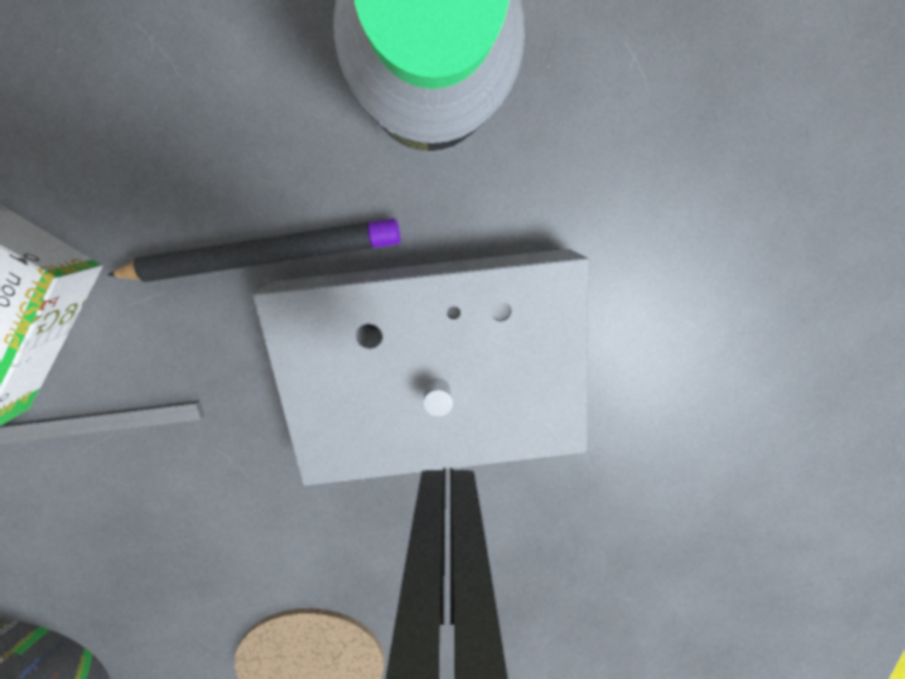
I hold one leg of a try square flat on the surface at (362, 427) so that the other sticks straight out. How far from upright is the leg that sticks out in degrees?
0
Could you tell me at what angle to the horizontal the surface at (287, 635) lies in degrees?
0
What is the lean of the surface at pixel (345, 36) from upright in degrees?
29
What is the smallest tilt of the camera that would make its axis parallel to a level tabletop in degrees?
70
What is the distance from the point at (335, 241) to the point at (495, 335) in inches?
3
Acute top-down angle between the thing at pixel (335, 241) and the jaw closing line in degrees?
9
